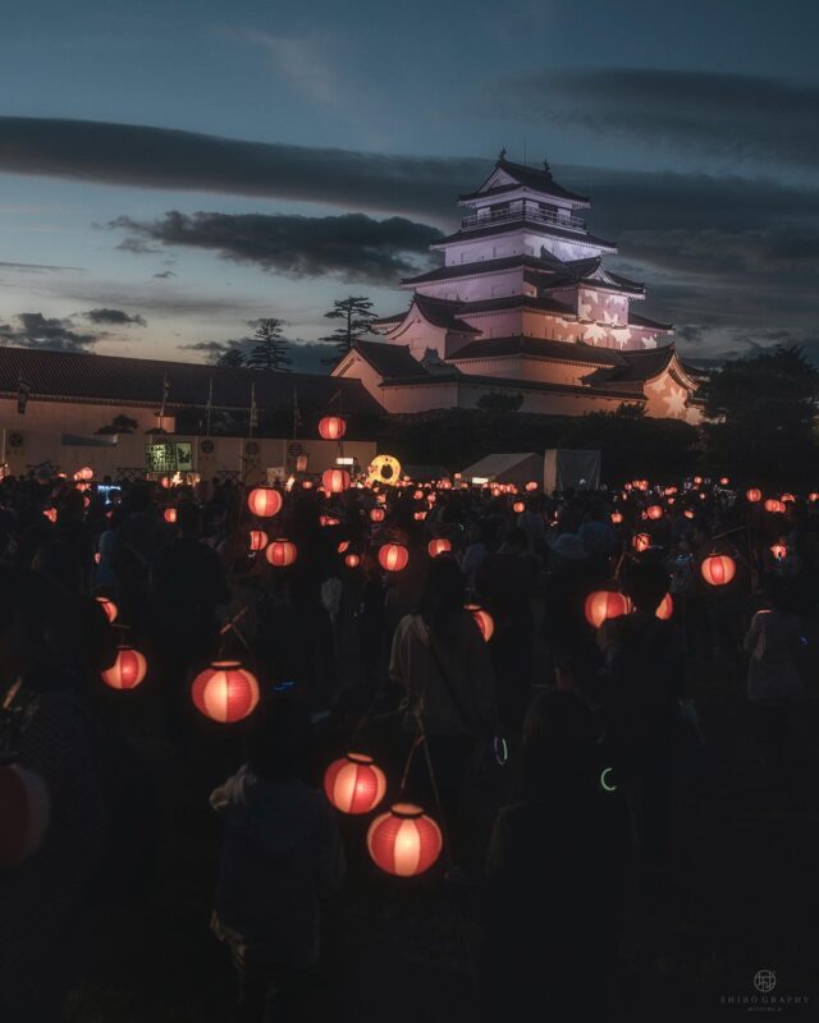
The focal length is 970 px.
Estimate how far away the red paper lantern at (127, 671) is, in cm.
607.0
